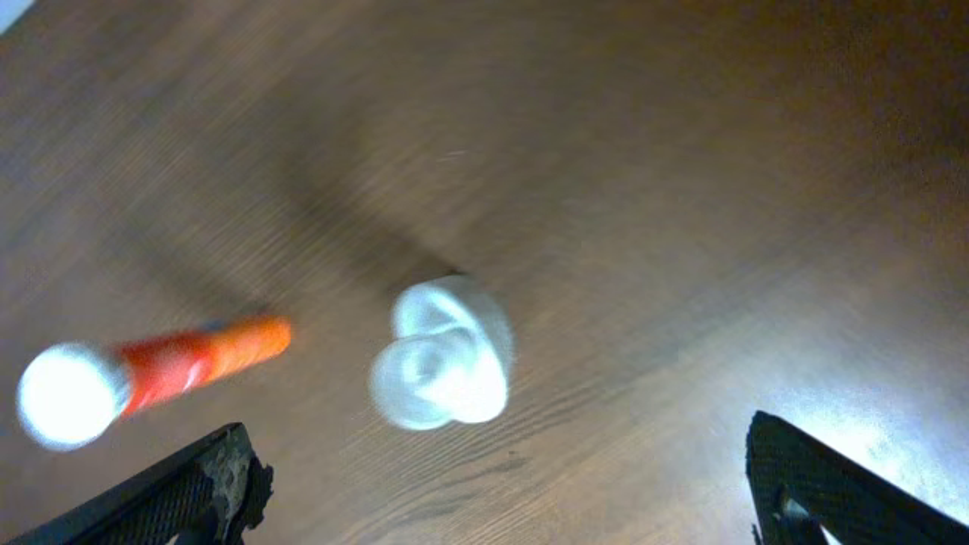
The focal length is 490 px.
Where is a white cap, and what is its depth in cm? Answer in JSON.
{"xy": [76, 386], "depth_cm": 16.8}
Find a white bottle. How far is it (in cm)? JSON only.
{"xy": [442, 370], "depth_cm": 15.7}
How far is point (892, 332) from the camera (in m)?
0.263
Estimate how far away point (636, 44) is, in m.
0.269
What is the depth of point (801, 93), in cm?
26.1
